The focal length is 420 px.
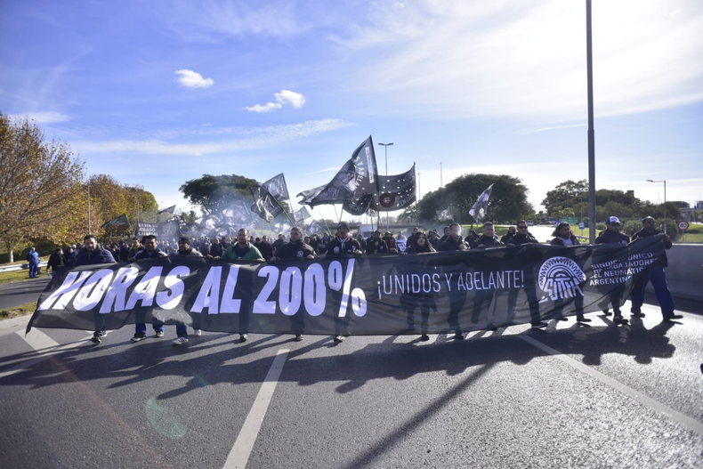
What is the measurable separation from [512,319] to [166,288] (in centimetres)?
531

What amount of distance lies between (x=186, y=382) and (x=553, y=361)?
4.35m

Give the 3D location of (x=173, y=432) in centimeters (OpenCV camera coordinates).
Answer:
(-149, 167, 352)

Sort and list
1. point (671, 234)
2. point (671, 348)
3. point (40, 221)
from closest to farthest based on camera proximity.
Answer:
point (671, 348), point (40, 221), point (671, 234)

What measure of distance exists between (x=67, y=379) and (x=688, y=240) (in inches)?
1902

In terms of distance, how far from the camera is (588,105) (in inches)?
428

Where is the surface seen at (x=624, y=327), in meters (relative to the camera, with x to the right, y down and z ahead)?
(4.29, 1.47, 6.60)

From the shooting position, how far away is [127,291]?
6.36m

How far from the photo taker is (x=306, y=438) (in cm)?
338

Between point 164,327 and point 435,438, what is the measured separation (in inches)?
250

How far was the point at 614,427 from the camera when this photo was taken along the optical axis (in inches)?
133

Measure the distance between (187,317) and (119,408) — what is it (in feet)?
7.00

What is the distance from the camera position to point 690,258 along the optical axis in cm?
952

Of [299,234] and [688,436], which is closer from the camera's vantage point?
[688,436]

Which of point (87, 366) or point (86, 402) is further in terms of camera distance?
point (87, 366)

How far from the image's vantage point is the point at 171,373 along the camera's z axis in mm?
5098

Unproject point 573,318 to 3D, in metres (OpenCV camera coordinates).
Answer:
(4.03, 1.52, 7.61)

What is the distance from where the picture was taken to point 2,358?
596 centimetres

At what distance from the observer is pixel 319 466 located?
9.71 ft

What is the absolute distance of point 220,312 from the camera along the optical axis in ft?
20.2

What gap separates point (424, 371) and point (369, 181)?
12614 mm

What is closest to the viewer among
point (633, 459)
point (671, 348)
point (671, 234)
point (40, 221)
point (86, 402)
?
point (633, 459)

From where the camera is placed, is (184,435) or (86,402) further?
(86,402)
